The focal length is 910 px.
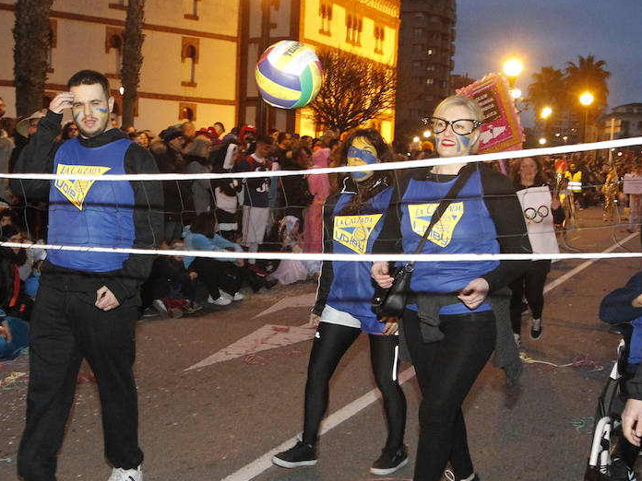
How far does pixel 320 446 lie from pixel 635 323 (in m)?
2.17

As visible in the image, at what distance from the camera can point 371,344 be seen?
5298 mm

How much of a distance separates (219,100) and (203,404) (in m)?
47.2

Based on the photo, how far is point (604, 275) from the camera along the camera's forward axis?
1562 cm

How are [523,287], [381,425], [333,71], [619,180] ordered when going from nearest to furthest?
[619,180] < [381,425] < [523,287] < [333,71]

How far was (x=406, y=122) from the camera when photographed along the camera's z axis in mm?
6092

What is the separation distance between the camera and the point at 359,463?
5.59m

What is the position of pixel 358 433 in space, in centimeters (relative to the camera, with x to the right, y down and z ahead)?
(25, 132, 619)

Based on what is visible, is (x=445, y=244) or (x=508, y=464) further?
(x=508, y=464)

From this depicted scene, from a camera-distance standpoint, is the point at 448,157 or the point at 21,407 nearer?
the point at 448,157

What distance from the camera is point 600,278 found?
15069 mm

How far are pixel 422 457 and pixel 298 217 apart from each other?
618 centimetres

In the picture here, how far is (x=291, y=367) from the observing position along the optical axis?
26.7 feet

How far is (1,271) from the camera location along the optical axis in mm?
8664

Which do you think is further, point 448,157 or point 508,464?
point 508,464

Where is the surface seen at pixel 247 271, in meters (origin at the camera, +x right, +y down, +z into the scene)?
(-1.00, 0.42, 12.24)

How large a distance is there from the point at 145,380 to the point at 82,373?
1.81ft

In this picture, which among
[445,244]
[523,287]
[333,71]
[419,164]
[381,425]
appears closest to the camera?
[419,164]

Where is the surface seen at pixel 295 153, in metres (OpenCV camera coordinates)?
(-0.44, -1.50, 15.61)

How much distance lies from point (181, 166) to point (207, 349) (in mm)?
4195

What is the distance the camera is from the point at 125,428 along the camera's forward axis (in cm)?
488

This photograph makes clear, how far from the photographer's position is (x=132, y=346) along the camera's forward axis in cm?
482

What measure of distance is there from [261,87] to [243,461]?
265 centimetres
